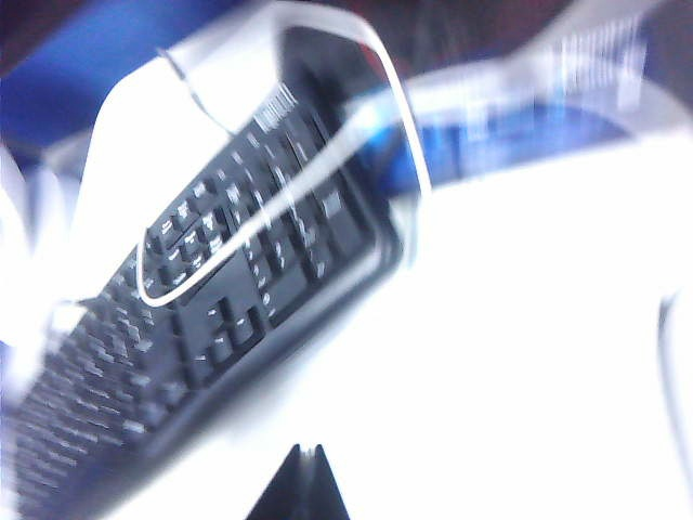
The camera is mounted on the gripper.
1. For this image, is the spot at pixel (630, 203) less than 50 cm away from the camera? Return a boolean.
True
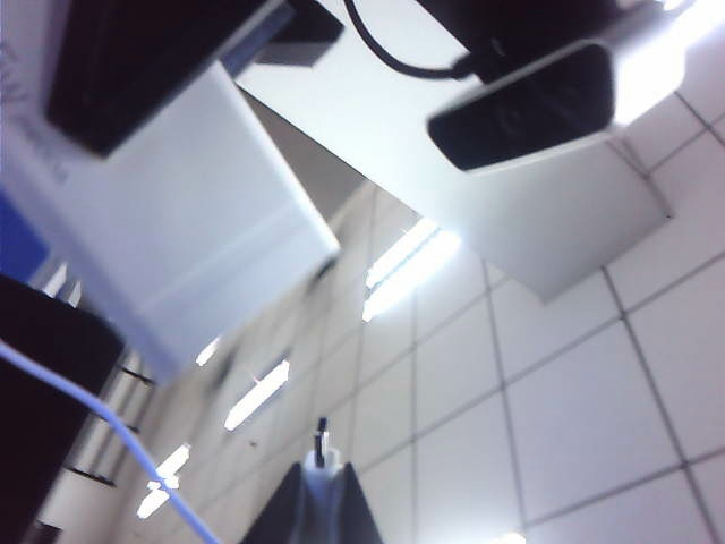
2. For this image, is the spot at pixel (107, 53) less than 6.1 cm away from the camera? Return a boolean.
False
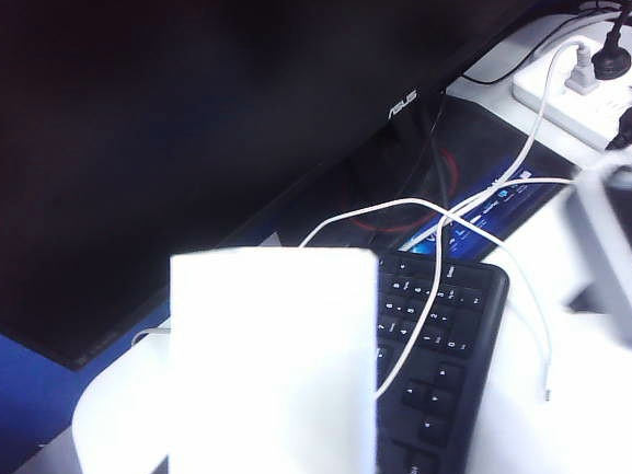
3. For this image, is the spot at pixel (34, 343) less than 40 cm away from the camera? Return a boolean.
True
